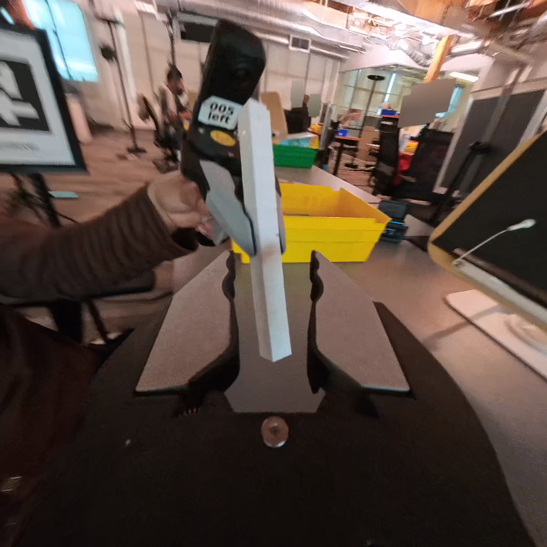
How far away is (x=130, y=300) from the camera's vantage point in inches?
53.52

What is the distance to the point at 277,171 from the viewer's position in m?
1.129

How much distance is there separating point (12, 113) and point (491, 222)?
961 millimetres

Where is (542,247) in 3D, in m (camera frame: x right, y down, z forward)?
(0.332, -0.032, 0.283)

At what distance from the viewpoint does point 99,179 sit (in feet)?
10.115

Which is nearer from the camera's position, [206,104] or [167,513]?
[167,513]

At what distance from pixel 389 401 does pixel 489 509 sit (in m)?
0.022

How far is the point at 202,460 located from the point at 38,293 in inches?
17.03

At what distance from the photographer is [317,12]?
4856 mm

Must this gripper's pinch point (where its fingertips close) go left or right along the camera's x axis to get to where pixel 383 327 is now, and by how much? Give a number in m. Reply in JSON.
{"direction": "right", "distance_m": 0.039}

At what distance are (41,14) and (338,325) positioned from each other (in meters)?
7.225

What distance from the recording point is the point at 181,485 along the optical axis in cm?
4.2

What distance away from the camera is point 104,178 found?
3.133 metres

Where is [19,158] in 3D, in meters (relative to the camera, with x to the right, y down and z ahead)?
(-0.586, -0.265, 0.530)

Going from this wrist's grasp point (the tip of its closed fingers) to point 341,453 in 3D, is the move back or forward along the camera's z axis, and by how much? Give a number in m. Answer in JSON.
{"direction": "back", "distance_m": 0.106}

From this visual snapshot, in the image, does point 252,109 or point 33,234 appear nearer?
point 252,109

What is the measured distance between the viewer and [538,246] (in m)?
0.286

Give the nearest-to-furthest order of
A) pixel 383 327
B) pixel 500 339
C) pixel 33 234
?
1. pixel 383 327
2. pixel 33 234
3. pixel 500 339

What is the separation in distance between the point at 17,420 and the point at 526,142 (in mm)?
701

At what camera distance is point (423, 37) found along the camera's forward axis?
4992mm

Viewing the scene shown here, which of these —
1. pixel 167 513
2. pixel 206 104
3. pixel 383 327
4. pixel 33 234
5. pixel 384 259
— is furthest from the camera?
pixel 384 259

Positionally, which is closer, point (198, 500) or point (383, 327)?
point (198, 500)

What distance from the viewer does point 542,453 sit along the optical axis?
221mm

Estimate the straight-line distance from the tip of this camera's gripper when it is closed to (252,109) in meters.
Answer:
0.111

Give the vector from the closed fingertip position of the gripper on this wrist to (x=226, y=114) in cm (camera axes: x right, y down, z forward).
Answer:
(-4.7, -14.6, 7.8)

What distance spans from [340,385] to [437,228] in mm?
424

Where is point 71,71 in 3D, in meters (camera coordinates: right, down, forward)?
(-4.005, -4.016, 4.560)
